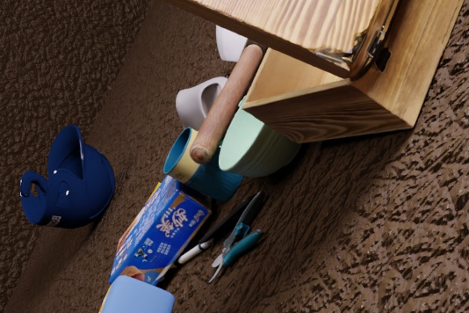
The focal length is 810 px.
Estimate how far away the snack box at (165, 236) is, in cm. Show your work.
Opposite edges: (183, 186), (109, 283)
Actual size parallel to the image plane: about 20.3 cm
Apparent size = sqrt((183 - 109)^2 + (283 - 186)^2) = 122 px
Depth = focal length * actual size / apparent size = 810 * 20.3 / 122 = 134.8 cm
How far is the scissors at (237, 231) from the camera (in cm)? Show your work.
Opposite edges: (264, 193), (209, 280)
Actual size parallel to the image plane: about 14.0 cm
Apparent size = sqrt((264 - 209)^2 + (280 - 193)^2) = 103 px
Depth = focal length * actual size / apparent size = 810 * 14.0 / 103 = 110.1 cm
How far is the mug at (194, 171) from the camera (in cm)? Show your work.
Opposite edges: (170, 148), (239, 185)
Actual size parallel to the image plane: about 12.4 cm
Apparent size = sqrt((239 - 170)^2 + (185 - 148)^2) = 78 px
Depth = focal length * actual size / apparent size = 810 * 12.4 / 78 = 128.8 cm
